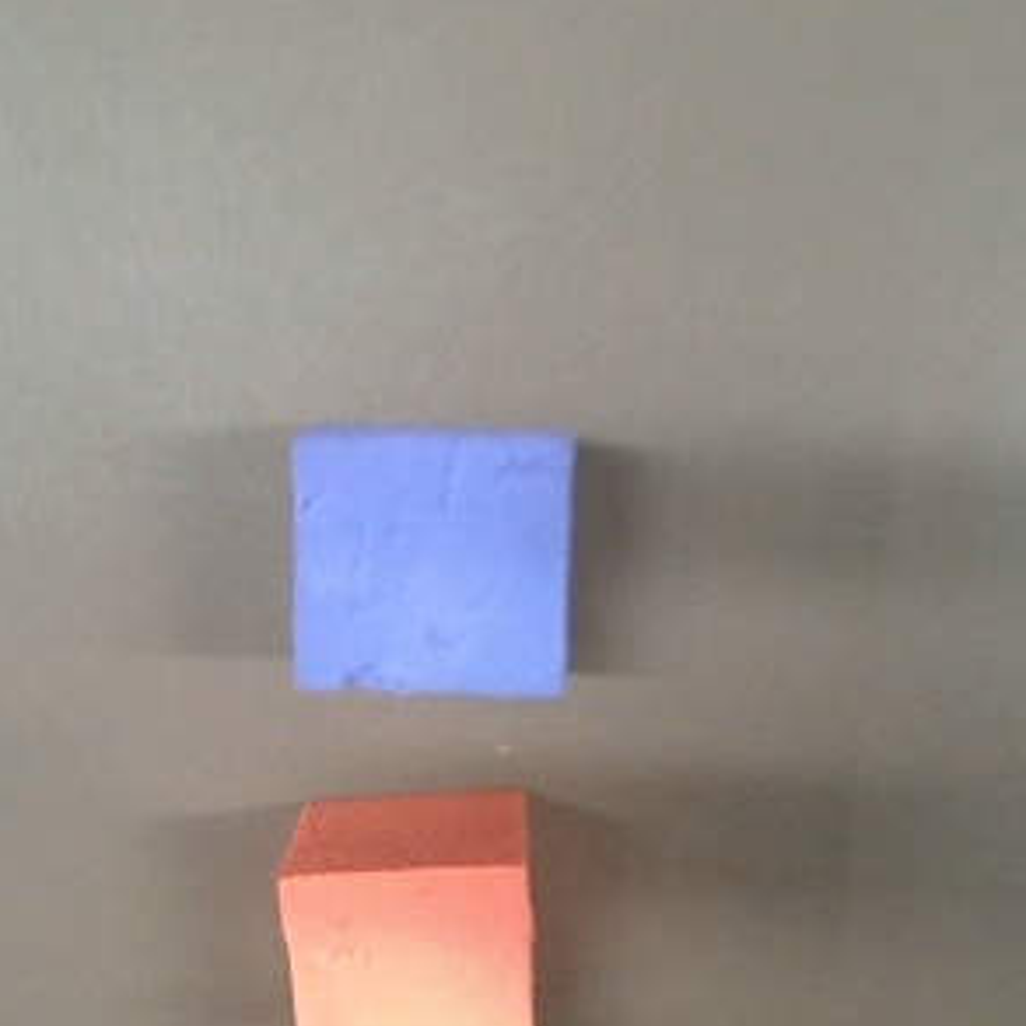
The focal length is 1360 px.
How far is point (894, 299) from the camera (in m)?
0.34
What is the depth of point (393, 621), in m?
0.31
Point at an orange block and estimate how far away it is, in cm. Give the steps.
Position in the image: (404, 887)
Opposite edges: (291, 959), (529, 949)
Size in the image = sqrt((529 - 291)^2 + (959 - 949)^2) = 238 px
True size: about 5.7 cm
Distance from the camera = focal length * true size / size in the image = 1360 * 5.7 / 238 = 32.6 cm
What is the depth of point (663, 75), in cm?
33.6
